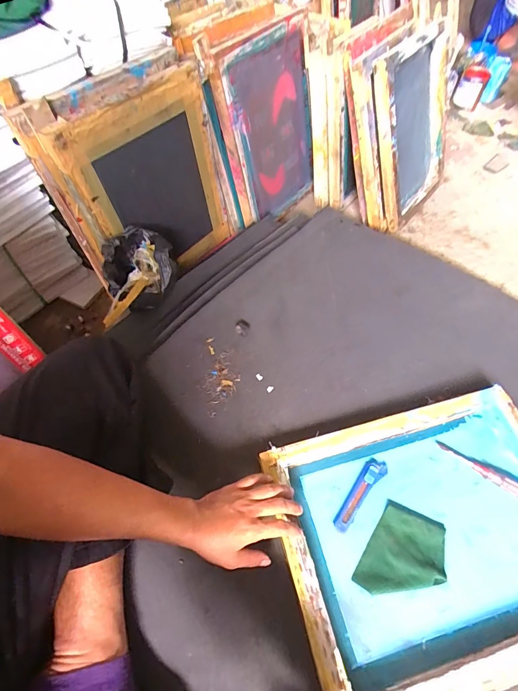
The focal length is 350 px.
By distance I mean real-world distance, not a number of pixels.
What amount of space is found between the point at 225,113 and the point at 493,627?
3.458ft

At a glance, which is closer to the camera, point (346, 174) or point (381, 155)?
point (381, 155)

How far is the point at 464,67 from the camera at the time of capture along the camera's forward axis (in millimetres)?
1356

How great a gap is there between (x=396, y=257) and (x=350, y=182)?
36.0 centimetres

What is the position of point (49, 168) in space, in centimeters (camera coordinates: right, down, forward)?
(-37.2, -31.5, 62.1)

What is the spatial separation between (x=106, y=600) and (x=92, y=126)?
754mm

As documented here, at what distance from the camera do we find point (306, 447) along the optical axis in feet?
1.91

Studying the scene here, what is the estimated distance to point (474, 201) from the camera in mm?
1149

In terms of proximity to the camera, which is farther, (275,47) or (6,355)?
(275,47)

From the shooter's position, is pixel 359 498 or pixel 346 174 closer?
pixel 359 498

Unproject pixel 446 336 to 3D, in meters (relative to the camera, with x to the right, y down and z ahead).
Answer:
(0.383, -0.018, 0.714)

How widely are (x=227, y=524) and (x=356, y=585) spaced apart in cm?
21.8

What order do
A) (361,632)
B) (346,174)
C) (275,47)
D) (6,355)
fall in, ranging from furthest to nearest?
(346,174)
(275,47)
(6,355)
(361,632)

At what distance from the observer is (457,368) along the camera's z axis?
67.5 centimetres

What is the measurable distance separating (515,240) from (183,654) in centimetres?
129.5

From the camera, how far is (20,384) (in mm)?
507

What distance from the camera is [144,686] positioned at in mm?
426

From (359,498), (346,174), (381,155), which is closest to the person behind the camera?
(359,498)

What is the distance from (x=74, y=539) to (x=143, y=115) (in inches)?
28.52

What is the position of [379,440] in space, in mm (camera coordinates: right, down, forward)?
(204, 162, 594)

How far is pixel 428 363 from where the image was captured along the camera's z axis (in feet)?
2.26

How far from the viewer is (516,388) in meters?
0.65

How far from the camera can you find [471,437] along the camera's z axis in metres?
0.62
